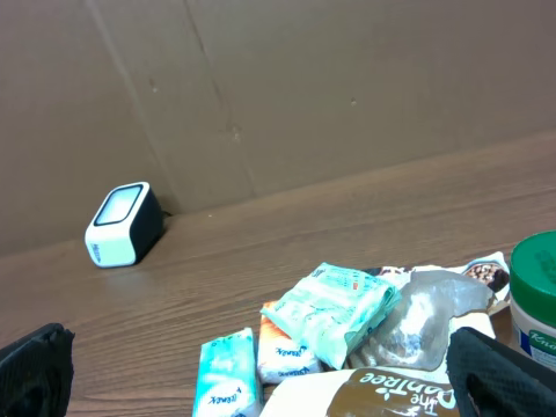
### Estimate the distance between the camera and point (289, 44). [meters]
around 0.539 meters

### depth from camera for point (396, 392)
[meters]
around 0.197 meters

### How far does the camera sit from point (141, 203) (meters)?
around 0.581 meters

### Under 0.6 meters from the camera, point (268, 294)? (Y/N)
Y

